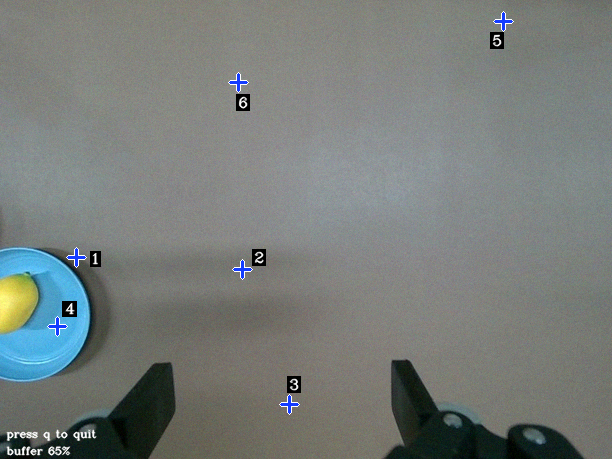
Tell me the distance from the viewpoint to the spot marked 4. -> Approximately 21 inches.
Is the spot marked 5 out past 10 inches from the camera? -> Yes.
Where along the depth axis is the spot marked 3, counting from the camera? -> Approximately 22 inches.
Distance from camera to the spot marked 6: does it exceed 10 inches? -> Yes.
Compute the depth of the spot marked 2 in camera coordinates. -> Approximately 22 inches.
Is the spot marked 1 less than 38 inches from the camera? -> Yes.
